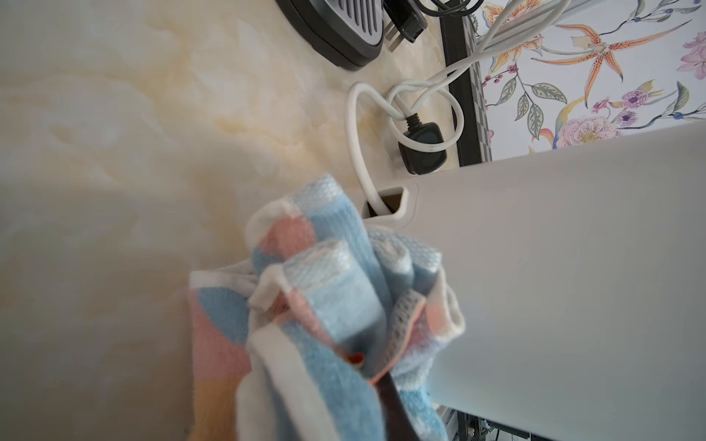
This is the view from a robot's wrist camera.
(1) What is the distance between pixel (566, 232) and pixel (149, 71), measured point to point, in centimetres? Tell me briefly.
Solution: As the crow flies, pixel (566, 232) to pixel (149, 71) is 15.9 cm.
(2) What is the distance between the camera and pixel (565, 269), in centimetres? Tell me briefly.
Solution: In camera coordinates, pixel (565, 269) has a depth of 8.0 cm.
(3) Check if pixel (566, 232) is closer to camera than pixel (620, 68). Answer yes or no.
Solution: Yes.
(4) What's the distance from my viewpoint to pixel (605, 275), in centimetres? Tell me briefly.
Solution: The range from the camera to pixel (605, 275) is 7.5 cm.
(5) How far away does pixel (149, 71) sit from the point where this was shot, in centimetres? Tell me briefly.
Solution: The camera sees pixel (149, 71) at a depth of 9.4 cm.
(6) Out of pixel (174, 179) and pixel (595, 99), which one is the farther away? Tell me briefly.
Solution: Ranking pixel (174, 179) and pixel (595, 99) by depth, the farther comes out as pixel (595, 99).
